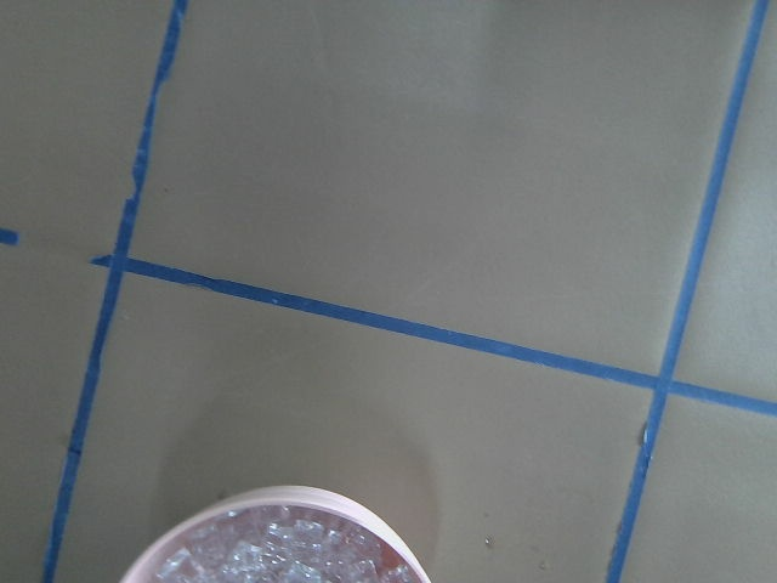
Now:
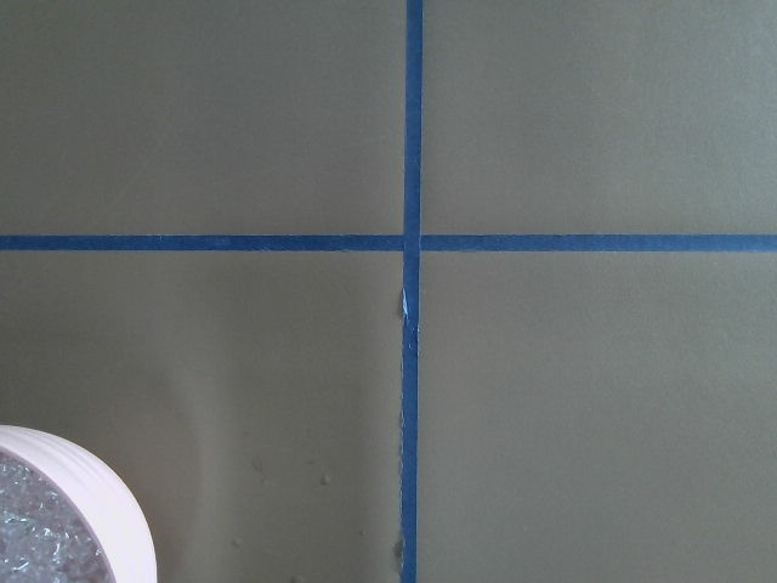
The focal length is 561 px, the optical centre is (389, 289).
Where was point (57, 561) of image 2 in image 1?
out of view
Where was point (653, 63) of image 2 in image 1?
out of view
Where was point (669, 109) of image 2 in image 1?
out of view
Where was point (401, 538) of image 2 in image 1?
out of view
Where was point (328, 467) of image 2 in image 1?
[548, 555]
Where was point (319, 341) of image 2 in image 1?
[566, 449]
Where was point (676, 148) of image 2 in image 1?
out of view
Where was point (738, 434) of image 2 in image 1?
out of view
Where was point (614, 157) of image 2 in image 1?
out of view
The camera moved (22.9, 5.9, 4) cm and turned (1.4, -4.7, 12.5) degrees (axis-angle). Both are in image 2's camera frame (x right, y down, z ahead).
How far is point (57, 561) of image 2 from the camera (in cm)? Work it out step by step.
In image 1: out of view, so can't triangulate
Depth ≈ 32.2 cm
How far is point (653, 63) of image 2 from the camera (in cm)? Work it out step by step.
In image 1: out of view, so can't triangulate
Depth ≈ 33.7 cm
